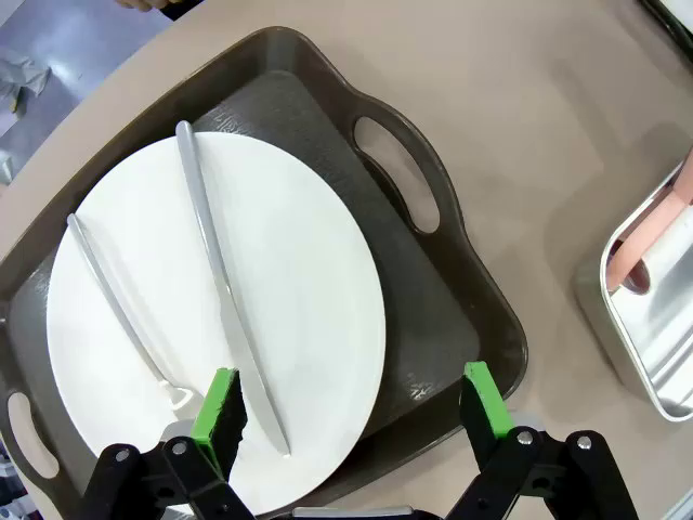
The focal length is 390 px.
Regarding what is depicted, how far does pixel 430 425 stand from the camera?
0.685 ft

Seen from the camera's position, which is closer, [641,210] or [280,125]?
[641,210]

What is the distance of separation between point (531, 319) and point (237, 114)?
9.55 inches

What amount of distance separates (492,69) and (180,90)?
0.728ft

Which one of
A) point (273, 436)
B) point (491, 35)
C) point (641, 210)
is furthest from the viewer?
point (491, 35)

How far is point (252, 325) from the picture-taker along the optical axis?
0.751 ft

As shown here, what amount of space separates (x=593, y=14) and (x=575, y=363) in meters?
0.291

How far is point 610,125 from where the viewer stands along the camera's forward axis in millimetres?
232

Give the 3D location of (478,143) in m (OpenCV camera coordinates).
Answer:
(0.088, -0.081, 0.242)

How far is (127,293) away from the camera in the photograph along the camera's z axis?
239mm

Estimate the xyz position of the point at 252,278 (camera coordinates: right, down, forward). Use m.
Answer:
(-0.055, 0.007, 0.230)

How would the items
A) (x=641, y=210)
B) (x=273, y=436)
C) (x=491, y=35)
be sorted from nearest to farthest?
(x=641, y=210)
(x=273, y=436)
(x=491, y=35)

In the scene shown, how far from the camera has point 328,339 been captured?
220 millimetres

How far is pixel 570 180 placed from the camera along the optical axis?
0.232 m

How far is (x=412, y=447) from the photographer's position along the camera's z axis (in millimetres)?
202

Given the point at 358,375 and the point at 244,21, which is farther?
the point at 244,21

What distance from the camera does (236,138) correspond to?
9.25 inches

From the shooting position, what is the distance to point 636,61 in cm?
23.4

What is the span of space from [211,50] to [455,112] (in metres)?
0.199

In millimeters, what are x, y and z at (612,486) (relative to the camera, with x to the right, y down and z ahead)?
(64, 53, 68)

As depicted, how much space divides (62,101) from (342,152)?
1.802 metres

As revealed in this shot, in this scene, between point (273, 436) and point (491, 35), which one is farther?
point (491, 35)

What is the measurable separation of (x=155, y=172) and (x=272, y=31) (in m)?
0.127
